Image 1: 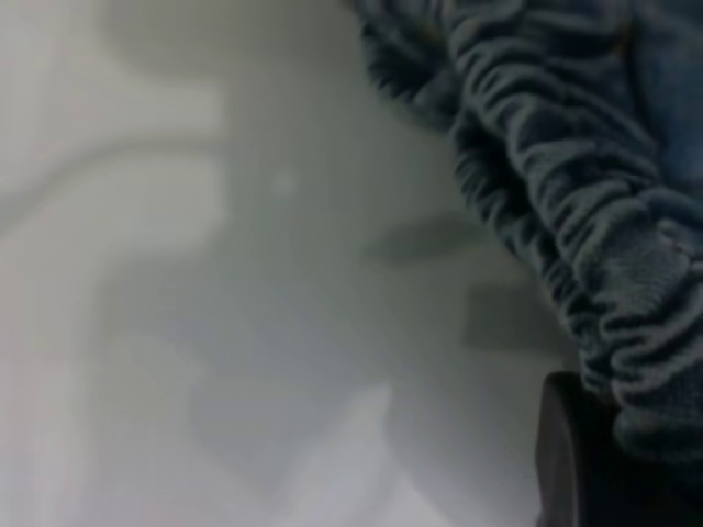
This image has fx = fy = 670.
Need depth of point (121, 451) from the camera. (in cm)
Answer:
17.4 centimetres
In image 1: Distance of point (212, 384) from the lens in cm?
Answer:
17.7 centimetres
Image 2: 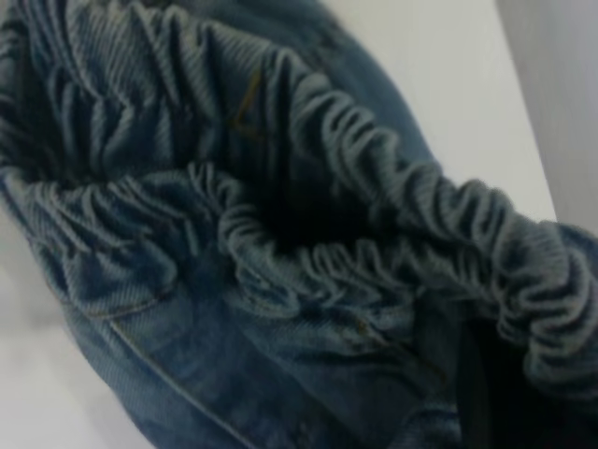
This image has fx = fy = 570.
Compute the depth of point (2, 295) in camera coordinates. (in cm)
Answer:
13.5 centimetres
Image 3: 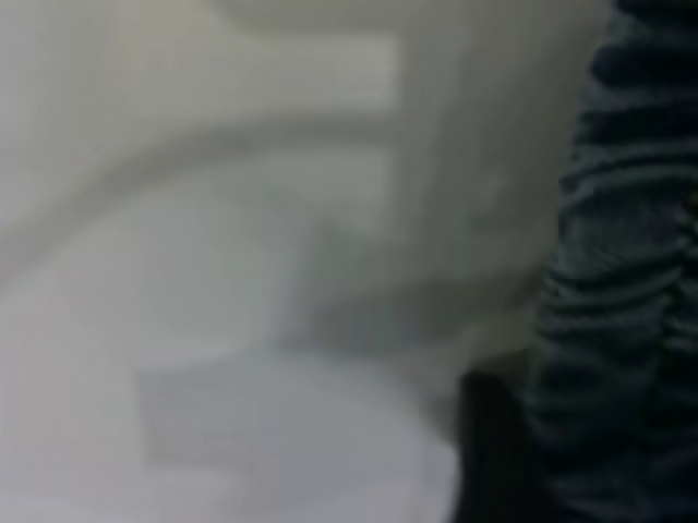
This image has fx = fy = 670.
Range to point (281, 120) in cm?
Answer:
9.9 centimetres
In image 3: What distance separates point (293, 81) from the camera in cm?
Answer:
9.7 centimetres
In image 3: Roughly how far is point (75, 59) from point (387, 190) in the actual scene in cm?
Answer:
4.9 centimetres
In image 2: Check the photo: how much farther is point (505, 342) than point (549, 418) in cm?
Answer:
2.2 centimetres
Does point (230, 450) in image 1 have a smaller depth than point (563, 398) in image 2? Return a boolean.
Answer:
False
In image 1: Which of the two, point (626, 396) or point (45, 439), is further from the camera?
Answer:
Point (45, 439)
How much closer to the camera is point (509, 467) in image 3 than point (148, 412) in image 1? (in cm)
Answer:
8.2 centimetres
